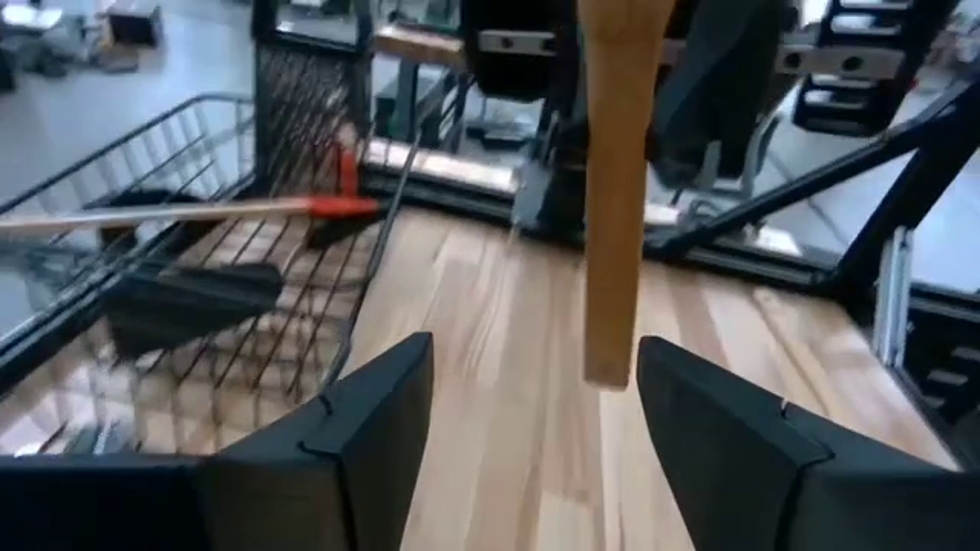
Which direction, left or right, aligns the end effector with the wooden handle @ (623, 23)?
Right.
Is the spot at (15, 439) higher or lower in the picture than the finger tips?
Lower.
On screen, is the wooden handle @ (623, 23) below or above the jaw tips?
Above.
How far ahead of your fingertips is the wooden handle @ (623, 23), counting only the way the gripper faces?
Approx. 56 millimeters.
